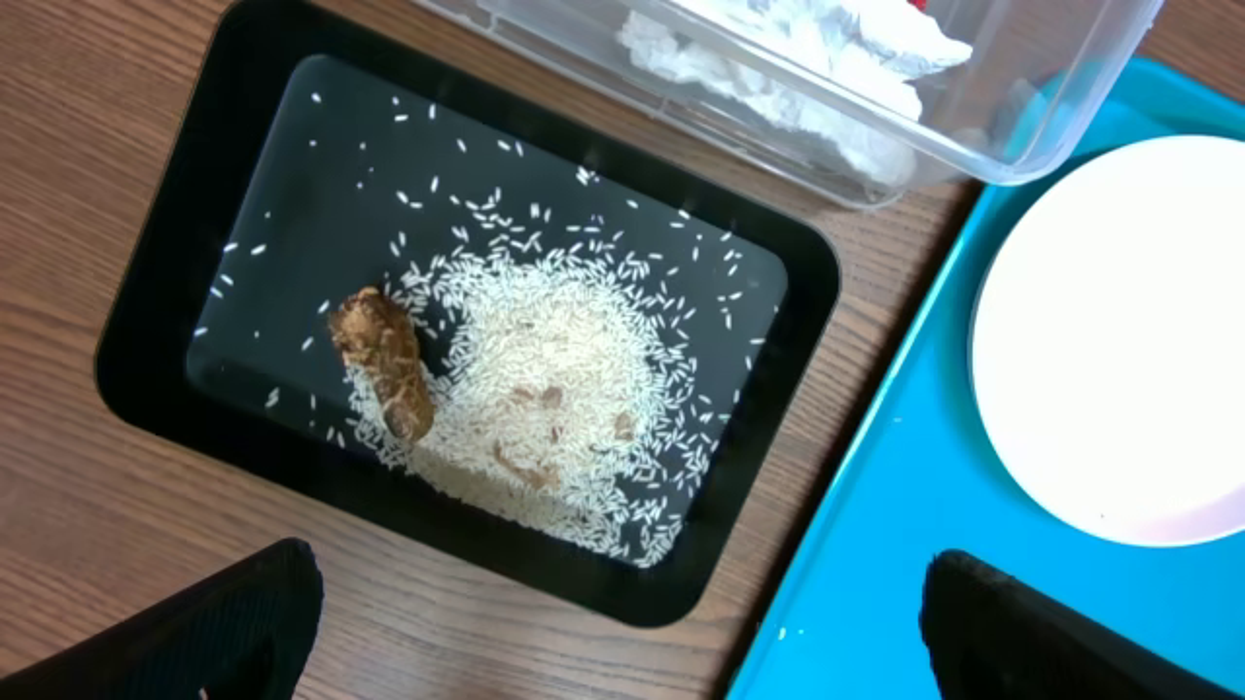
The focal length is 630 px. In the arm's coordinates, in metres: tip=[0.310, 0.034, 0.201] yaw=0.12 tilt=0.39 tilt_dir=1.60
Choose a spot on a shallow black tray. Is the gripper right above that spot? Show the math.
Shallow black tray: pixel (158, 389)
Spot straight below the gripper: (604, 393)
Gap right in the picture ≈ -0.198 m
Gap up in the picture ≈ 0.002 m
Picture right, in the arm's axes = (cos(yaw), sin(yaw)) = (cos(0.12), sin(0.12)) = (0.993, 0.120)
Picture up, in the arm's axes = (-sin(yaw), cos(yaw)) = (-0.120, 0.993)
Move = gap right * picture right + gap up * picture up = -0.198 * (0.993, 0.120) + 0.002 * (-0.120, 0.993) = (-0.197, -0.022) m
New position = tip + move = (0.310, 0.034) + (-0.197, -0.022) = (0.113, 0.012) m
Distance to move = sqrt((-0.197)^2 + (-0.022)^2) = 0.198 m
Lined up (within 0.02 m)? 0.198 >= 0.02, so no
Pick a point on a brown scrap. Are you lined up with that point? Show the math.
Brown scrap: pixel (370, 327)
Spot straight below the gripper: (604, 393)
Gap right in the picture ≈ -0.100 m
Gap up in the picture ≈ 0.031 m
Picture right, in the arm's axes = (cos(yaw), sin(yaw)) = (cos(0.12), sin(0.12)) = (0.993, 0.120)
Picture up, in the arm's axes = (-sin(yaw), cos(yaw)) = (-0.120, 0.993)
Move = gap right * picture right + gap up * picture up = -0.100 * (0.993, 0.120) + 0.031 * (-0.120, 0.993) = (-0.103, 0.019) m
New position = tip + move = (0.310, 0.034) + (-0.103, 0.019) = (0.207, 0.053) m
Distance to move = sqrt((-0.103)^2 + 0.019^2) = 0.105 m
Lined up (within 0.02 m)? 0.105 >= 0.02, so no
